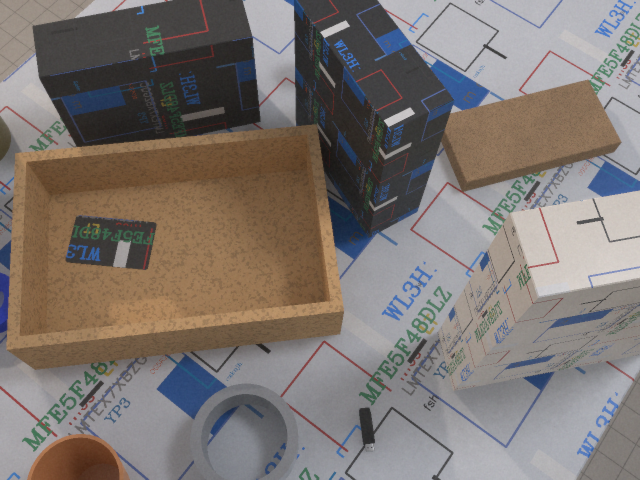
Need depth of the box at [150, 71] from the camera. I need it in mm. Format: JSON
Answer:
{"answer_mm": 699}
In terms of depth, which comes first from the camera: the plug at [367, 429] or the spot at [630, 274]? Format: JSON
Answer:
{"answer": "spot at [630, 274]"}
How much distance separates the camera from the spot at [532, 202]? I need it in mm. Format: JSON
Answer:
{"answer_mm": 794}
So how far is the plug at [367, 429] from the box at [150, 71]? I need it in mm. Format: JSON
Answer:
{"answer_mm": 399}
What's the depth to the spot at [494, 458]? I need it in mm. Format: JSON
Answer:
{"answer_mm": 685}
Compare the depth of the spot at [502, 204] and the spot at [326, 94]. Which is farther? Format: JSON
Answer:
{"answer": "spot at [502, 204]"}
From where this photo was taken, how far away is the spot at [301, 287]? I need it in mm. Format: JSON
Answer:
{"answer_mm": 745}
